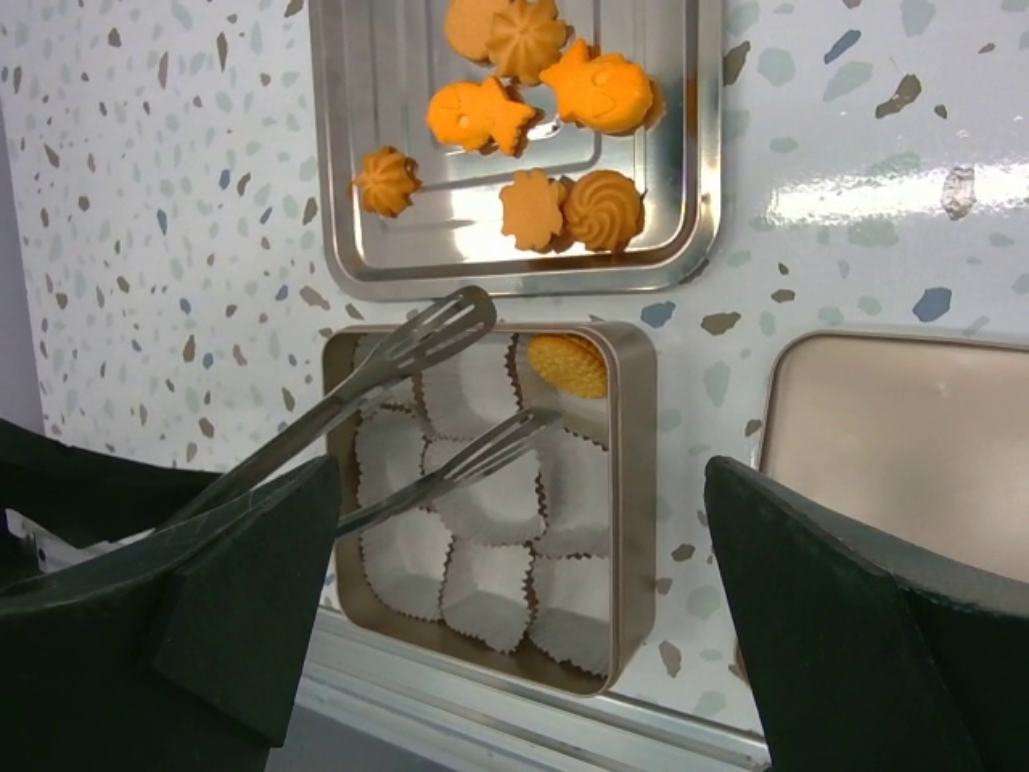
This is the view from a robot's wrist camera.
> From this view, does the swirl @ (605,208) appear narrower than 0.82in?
Nope
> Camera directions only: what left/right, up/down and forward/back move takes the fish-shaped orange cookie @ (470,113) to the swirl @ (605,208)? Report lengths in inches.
right 2.8 / down 2.4 / back 1.1
